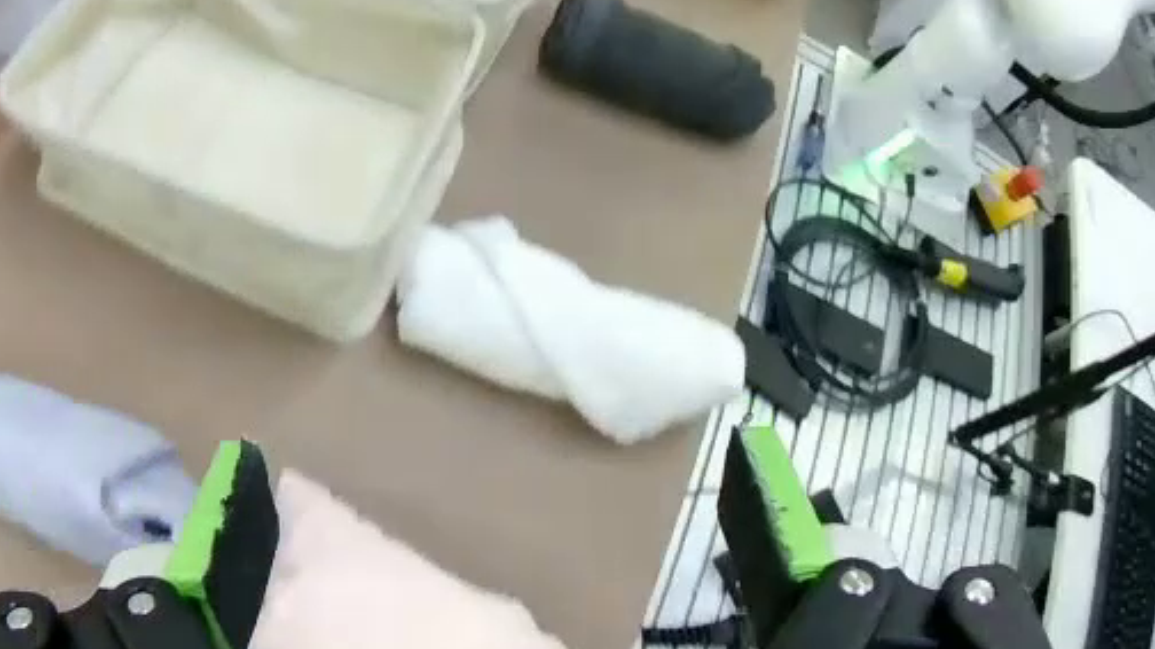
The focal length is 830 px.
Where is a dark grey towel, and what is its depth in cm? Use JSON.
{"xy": [610, 49], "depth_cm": 68.3}
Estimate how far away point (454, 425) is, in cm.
57.1
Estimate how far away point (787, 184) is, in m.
0.94
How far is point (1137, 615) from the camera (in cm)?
68.7
